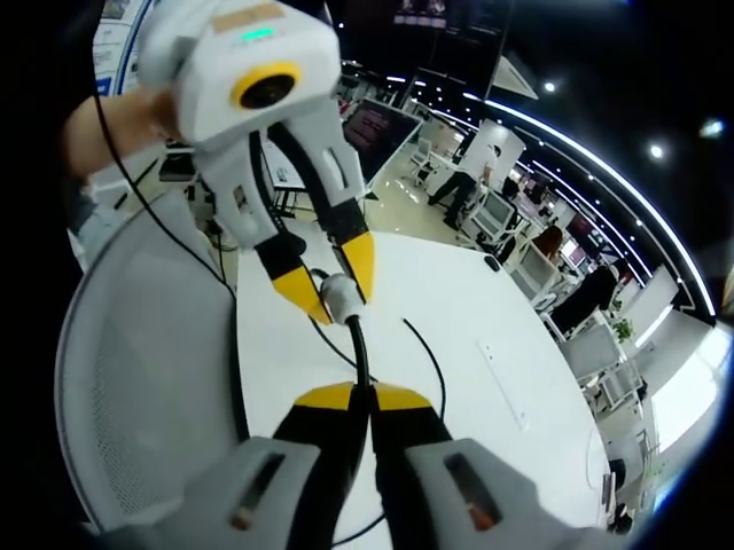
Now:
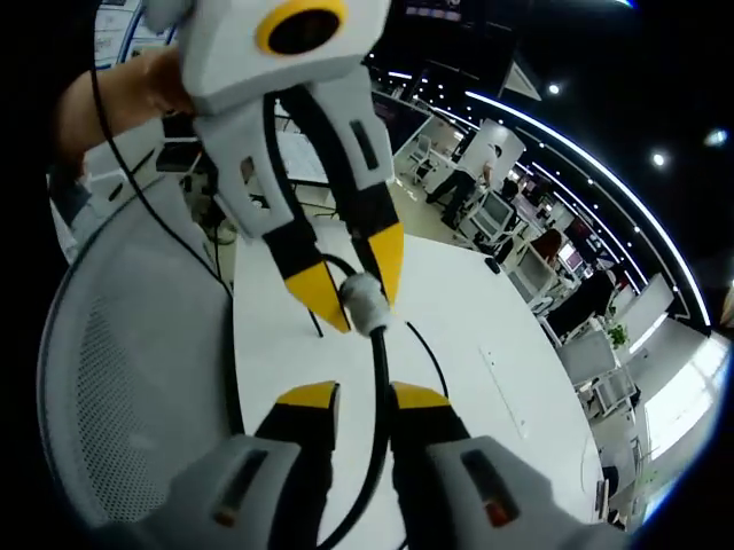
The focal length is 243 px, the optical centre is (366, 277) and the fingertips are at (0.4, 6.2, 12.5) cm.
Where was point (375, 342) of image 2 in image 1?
[354, 332]
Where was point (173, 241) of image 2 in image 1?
[180, 249]
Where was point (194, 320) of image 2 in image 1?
[199, 321]
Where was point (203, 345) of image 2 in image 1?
[208, 345]
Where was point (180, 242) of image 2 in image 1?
[186, 249]
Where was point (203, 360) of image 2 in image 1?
[209, 359]
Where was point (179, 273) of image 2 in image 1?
[185, 278]
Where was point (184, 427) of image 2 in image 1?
[191, 424]
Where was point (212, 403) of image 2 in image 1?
[218, 402]
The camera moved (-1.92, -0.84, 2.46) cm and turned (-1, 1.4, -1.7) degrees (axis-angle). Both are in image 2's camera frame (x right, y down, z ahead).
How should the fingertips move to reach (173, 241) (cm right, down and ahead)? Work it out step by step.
Match in image 1: (180, 249)
Lens distortion: too large to triangulate
Depth by eye ≈ 21.2 cm
Right of the camera ≈ -22.2 cm
Down from the camera ≈ -4.2 cm
From the fingertips = (right, down, depth) - fingertips = (-22.2, -4.2, 21.2) - (0.4, 6.2, 12.5) = (-22.6, -10.4, 8.7) cm
Would closing now pinch that exact spot? no
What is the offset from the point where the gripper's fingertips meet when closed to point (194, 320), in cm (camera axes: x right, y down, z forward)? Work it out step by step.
Match in image 1: (199, 321)
Lens distortion: too large to triangulate
Depth by eye ≈ 24.9 cm
Right of the camera ≈ -21.9 cm
Down from the camera ≈ 5.5 cm
From the fingertips = (right, down, depth) - fingertips = (-21.9, 5.5, 24.9) - (0.4, 6.2, 12.5) = (-22.3, -0.7, 12.4) cm
Would closing now pinch that exact spot? no
